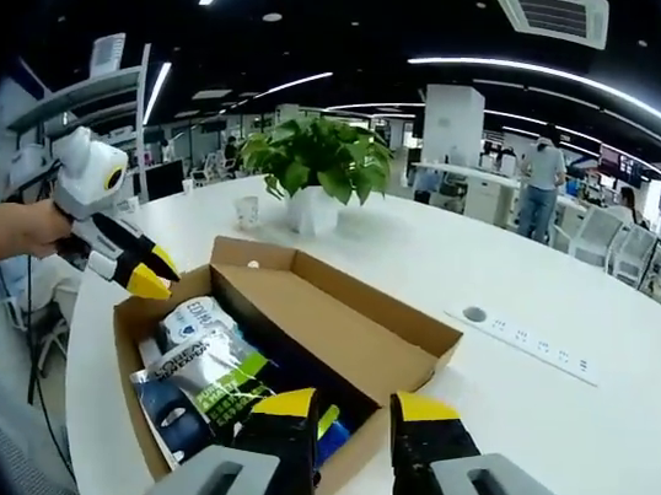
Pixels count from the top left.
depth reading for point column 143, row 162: 1.565 meters
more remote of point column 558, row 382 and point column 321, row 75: Point column 321, row 75
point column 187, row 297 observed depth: 0.308 meters
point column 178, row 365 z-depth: 0.187 meters
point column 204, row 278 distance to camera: 0.324 meters
